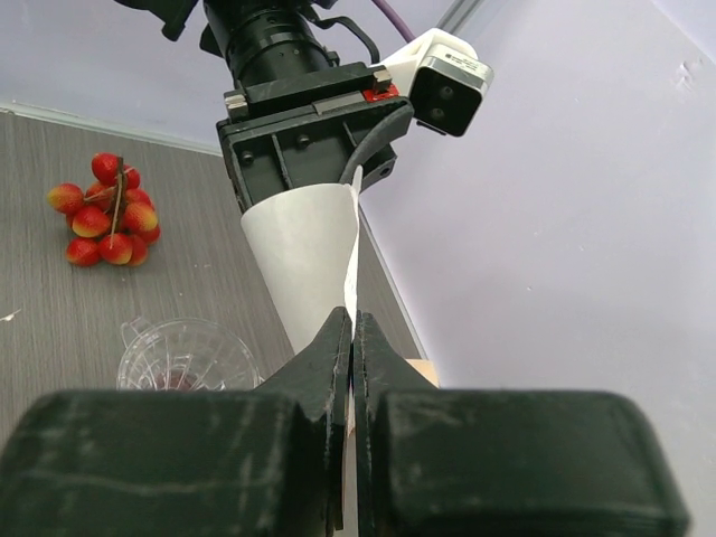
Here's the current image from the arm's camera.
Q: Estimate how far from the lens the point at (661, 95) is.
A: 0.571 metres
Q: Estimate how far from the lens the point at (153, 162) is.
A: 0.700 metres
Q: Estimate how far from the lens the point at (549, 105) is.
A: 0.681 metres
Q: Estimate how far from the lens the point at (459, 50) is.
A: 0.258 metres
Q: Estimate how far from the lens the point at (603, 332) is.
A: 0.612 metres
Q: Estimate how far from the lens the point at (444, 238) is.
A: 0.821 metres
Q: Depth estimate for the point at (682, 166), please.
A: 0.551 metres
